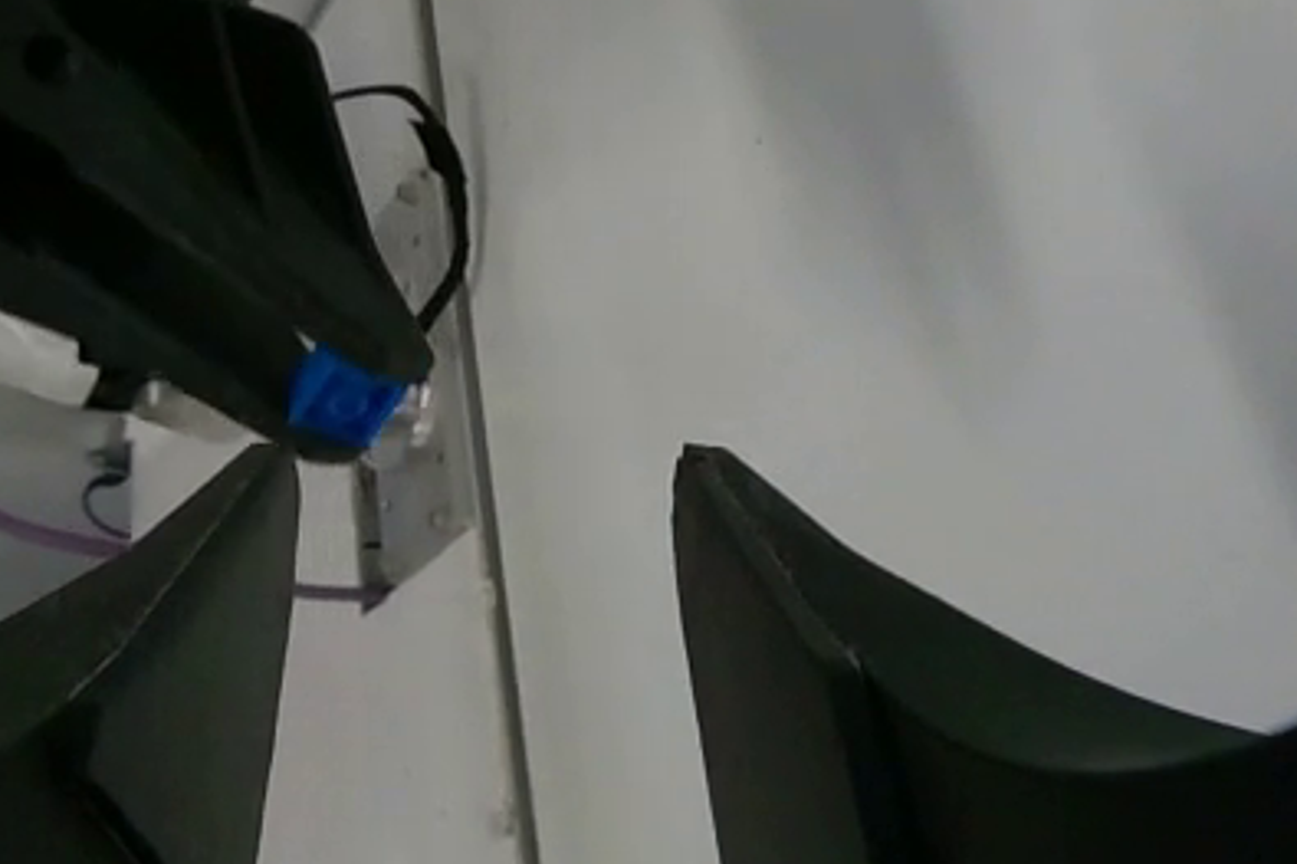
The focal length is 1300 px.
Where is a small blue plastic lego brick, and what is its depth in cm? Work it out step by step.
Pixel: (343, 402)
Opposite edges: (293, 381), (386, 421)
Apparent span = √((386 − 293)² + (421 − 381)²) = 101 px
Physical span ≈ 1.8 cm
Depth = focal length × physical span ÷ apparent span = 1300 × 1.8 ÷ 101 = 23.2 cm
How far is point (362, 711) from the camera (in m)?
0.642
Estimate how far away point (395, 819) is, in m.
0.593
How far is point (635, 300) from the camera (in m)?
0.493
